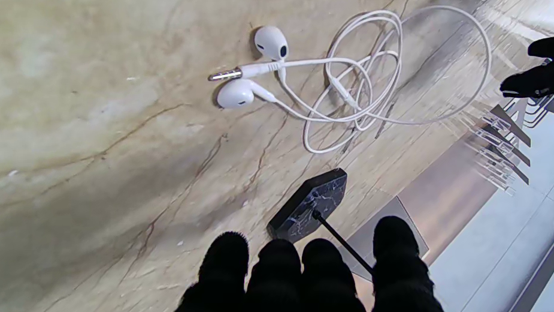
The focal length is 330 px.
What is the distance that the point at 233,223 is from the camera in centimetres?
25.8

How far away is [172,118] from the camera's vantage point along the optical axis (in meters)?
0.154

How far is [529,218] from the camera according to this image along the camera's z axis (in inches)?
26.47

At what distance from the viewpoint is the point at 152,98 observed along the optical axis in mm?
140

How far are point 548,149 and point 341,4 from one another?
38.37 inches

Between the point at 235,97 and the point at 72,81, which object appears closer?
the point at 72,81

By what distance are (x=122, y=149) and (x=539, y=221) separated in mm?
844

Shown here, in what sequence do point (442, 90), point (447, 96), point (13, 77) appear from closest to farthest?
point (13, 77) → point (442, 90) → point (447, 96)

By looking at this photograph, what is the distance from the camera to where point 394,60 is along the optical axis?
0.251m

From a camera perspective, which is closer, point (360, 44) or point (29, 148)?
point (29, 148)

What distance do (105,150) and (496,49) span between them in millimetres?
493

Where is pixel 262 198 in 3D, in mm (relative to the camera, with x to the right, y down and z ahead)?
(-10, 33, 262)

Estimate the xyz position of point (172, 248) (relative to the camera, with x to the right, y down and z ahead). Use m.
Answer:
(-0.066, 0.060, 0.227)

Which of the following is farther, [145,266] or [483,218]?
[483,218]

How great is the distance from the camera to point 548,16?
1.663 feet

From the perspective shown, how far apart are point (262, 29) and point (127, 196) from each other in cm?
10.3

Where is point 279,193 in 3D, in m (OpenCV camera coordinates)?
(0.003, 0.031, 0.275)

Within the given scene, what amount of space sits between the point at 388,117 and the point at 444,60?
0.278 feet

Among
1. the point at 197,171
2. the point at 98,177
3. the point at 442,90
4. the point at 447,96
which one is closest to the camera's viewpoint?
the point at 98,177

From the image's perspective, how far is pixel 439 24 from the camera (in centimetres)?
25.8

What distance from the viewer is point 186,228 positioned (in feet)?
0.727

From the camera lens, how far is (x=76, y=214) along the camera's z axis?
0.517 feet

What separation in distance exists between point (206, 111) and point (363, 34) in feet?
0.368
